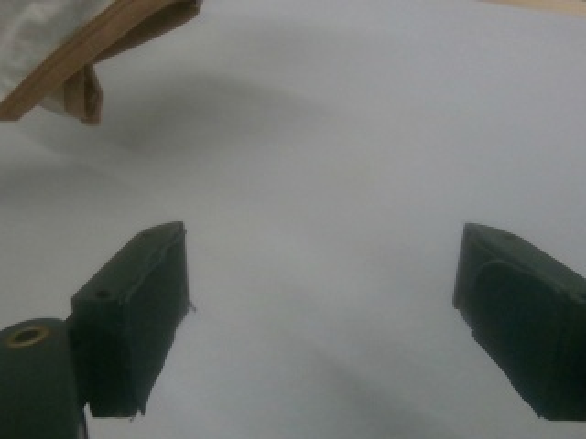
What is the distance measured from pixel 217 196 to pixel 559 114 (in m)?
0.210

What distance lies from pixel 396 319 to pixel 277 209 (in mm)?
82

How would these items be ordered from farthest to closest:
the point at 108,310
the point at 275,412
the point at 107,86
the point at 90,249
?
1. the point at 107,86
2. the point at 90,249
3. the point at 275,412
4. the point at 108,310

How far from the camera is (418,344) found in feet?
0.496

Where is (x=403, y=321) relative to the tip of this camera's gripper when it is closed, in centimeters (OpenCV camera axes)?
(3.7, 3.4, 4.6)

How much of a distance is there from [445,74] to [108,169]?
237 millimetres

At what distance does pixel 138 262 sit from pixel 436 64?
282 mm

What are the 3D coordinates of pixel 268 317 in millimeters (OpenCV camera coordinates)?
(-10, 40, 164)

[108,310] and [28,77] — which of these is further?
[28,77]

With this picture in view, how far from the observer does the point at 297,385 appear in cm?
14.4

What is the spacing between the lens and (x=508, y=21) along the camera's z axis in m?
0.334

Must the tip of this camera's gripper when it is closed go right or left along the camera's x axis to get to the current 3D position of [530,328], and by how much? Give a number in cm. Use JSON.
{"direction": "right", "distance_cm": 3.7}

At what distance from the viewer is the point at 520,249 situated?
0.083 meters

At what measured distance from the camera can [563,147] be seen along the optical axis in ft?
0.725

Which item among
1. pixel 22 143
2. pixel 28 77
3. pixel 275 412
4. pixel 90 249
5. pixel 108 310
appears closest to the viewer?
pixel 108 310

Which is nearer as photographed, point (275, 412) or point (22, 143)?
point (275, 412)

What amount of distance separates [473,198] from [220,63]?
0.744 feet

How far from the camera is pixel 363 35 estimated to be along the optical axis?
0.337 metres

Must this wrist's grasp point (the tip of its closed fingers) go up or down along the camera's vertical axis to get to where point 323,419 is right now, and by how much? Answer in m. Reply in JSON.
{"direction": "down", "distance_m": 0.062}

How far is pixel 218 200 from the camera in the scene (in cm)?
21.4

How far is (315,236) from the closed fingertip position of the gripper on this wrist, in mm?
79

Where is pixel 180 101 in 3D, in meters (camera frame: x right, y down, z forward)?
(-0.082, -0.086, 0.289)

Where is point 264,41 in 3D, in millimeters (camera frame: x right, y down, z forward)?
(-25, -156, 346)

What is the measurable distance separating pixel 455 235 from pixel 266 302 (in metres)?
0.092

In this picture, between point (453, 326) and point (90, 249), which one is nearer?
point (453, 326)

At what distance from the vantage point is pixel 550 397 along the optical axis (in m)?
0.071

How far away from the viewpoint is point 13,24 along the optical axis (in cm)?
16.8
